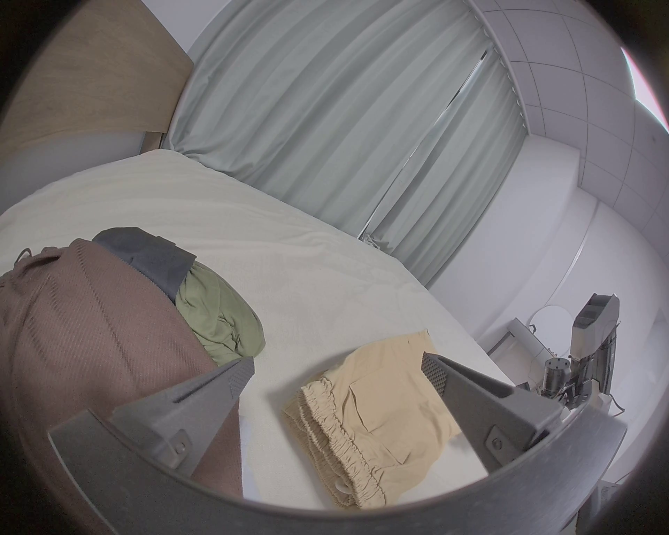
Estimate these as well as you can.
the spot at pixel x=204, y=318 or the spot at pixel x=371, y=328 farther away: The spot at pixel x=371, y=328
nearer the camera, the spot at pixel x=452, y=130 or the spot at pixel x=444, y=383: The spot at pixel x=444, y=383
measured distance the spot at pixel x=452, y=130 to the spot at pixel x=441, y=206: 27 in
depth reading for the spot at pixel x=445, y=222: 64 in
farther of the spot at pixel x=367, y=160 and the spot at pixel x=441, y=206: The spot at pixel x=441, y=206
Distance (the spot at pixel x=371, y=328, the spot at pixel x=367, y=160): 43 in
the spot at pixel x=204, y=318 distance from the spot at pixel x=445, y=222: 79 in
